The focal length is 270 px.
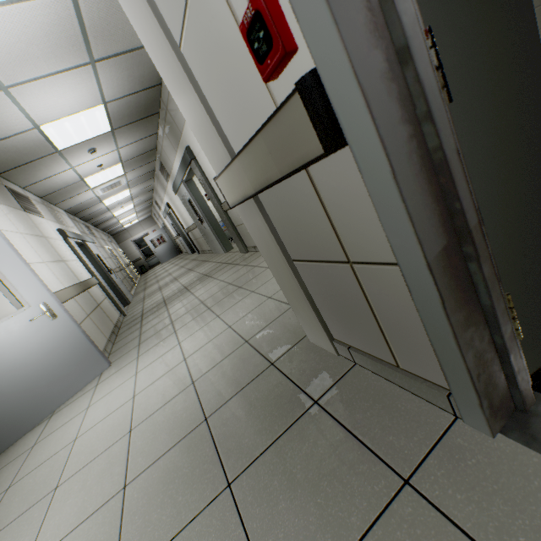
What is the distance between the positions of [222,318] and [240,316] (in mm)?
313

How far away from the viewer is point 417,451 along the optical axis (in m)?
0.90

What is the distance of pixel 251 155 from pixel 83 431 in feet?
8.55

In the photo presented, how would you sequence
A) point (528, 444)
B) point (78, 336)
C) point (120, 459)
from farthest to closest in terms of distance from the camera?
1. point (78, 336)
2. point (120, 459)
3. point (528, 444)

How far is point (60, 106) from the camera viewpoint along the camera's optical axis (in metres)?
3.76

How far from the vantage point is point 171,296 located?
5.79 metres

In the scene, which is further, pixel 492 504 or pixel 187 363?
pixel 187 363

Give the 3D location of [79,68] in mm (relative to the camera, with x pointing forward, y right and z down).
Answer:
(3311, -2343, -2467)

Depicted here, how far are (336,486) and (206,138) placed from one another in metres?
1.52

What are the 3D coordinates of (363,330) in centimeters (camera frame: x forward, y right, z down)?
(116, 40, 25)

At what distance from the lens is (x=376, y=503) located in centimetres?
83

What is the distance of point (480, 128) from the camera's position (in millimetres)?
719

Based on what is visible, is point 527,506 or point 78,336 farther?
point 78,336

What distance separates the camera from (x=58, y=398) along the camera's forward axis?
2973 mm

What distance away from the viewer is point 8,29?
2449mm

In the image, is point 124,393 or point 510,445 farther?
point 124,393

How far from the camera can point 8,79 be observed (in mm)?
2934

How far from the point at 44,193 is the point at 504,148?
26.5 ft

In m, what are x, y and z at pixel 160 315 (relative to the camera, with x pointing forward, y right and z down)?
(4.65, -1.90, 0.78)

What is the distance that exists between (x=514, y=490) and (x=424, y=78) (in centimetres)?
104

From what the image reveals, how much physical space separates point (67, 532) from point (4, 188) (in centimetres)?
530

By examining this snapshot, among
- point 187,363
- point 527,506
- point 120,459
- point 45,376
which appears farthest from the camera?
point 45,376

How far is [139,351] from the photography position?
11.2 ft
